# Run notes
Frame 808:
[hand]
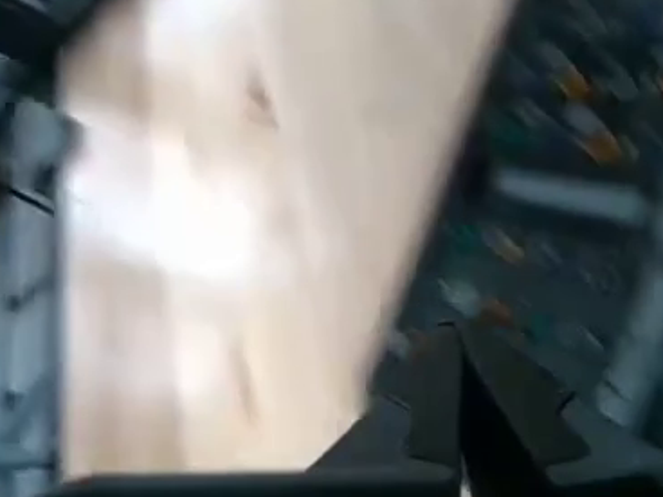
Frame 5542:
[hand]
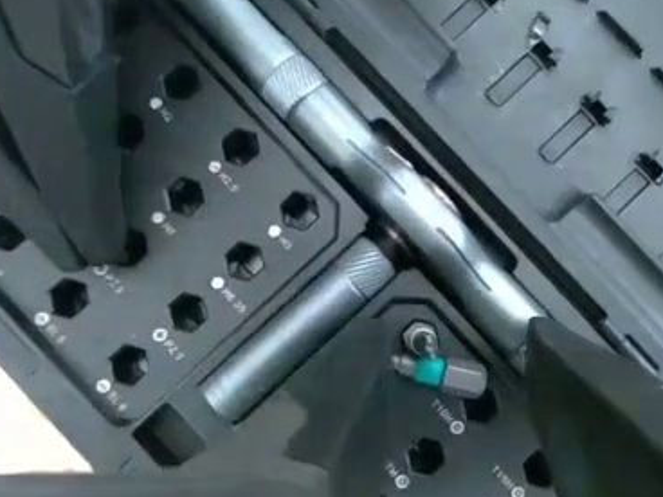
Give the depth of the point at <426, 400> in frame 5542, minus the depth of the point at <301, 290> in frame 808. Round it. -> -12 centimetres.
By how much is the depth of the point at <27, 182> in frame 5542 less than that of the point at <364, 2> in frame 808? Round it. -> 14 centimetres.
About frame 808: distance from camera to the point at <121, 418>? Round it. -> 30 centimetres.
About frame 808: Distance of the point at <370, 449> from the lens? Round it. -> 6 centimetres.
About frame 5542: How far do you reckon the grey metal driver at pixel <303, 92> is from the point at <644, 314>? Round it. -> 9 centimetres.
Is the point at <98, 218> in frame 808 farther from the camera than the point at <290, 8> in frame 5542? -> Yes.
